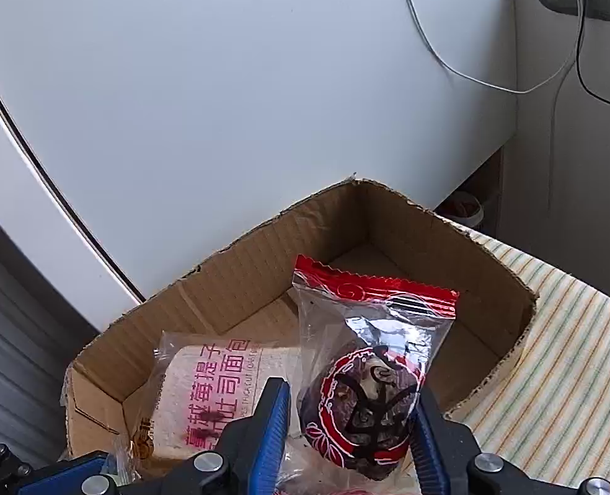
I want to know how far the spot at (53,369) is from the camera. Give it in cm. about 35.8 centimetres
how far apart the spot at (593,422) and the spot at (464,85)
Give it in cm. about 41.8 centimetres
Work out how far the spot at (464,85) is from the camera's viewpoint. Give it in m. about 0.432 metres
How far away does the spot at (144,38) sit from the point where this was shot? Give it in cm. about 20.1 centimetres
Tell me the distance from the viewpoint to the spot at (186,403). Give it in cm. about 19.3 centimetres
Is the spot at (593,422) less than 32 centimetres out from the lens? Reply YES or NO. YES
